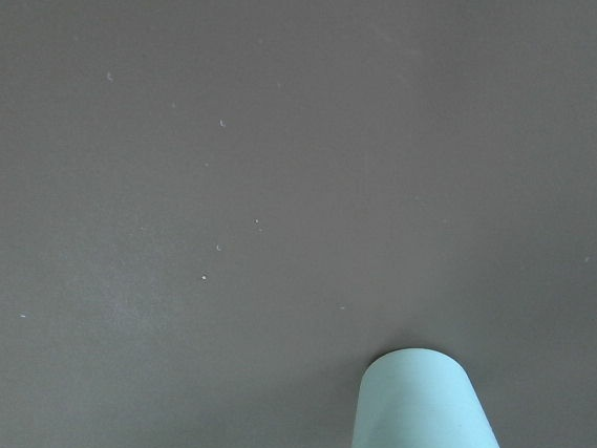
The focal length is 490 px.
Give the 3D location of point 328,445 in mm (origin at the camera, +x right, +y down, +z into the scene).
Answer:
(19, 138, 303)

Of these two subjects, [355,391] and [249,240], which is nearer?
[249,240]

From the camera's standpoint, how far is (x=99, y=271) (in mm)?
247

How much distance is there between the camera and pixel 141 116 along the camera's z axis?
0.667 ft

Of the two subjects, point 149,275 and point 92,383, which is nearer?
point 149,275

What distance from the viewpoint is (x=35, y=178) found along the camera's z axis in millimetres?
223

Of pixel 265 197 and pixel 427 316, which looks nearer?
pixel 265 197

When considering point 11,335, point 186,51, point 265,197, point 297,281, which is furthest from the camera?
point 11,335

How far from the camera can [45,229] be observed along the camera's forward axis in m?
0.236

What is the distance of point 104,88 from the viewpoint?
7.82 inches

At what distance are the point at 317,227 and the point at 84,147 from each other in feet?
0.353

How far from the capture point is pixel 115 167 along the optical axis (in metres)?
0.216

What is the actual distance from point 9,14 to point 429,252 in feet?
0.650

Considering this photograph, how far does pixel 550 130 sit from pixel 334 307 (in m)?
0.126

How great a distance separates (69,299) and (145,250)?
5.8 centimetres

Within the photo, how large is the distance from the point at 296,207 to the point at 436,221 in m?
0.063

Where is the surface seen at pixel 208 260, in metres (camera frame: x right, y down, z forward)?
(-0.044, 0.018, 0.238)

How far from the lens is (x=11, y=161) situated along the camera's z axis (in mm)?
219

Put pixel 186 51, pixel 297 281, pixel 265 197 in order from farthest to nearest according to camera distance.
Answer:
pixel 297 281 → pixel 265 197 → pixel 186 51

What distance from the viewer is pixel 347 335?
256 mm

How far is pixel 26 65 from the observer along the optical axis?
0.196 m

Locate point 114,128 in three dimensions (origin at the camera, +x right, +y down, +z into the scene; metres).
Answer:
(-0.077, -0.040, 0.207)

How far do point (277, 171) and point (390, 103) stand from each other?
5.5 cm
